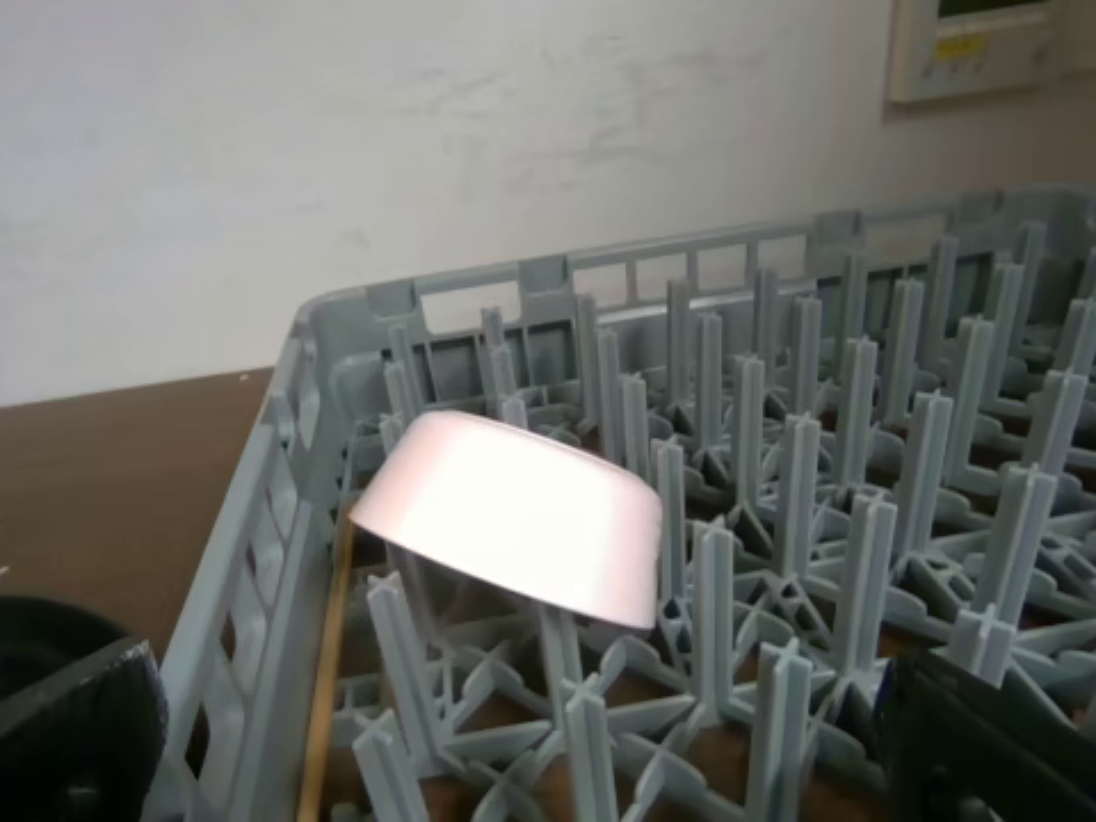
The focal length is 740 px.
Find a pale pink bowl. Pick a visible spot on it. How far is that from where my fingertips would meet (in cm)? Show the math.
Where the fingertips would meet: pixel (508, 680), depth ≈ 9.5 cm
Pale pink bowl: pixel (487, 498), depth ≈ 23.6 cm
Forward = object depth − fingertip depth = 23.6 − 9.5 = 14.1 cm
Right of the fingertips ≈ -0.7 cm
Down from the fingertips ≈ -0.6 cm
Distance = √(forward² + right² + down²) = √(14.1² + (-0.7)² + (-0.6)²) = 14.1 cm
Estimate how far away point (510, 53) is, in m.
0.538
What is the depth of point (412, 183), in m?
0.576
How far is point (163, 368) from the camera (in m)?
0.629
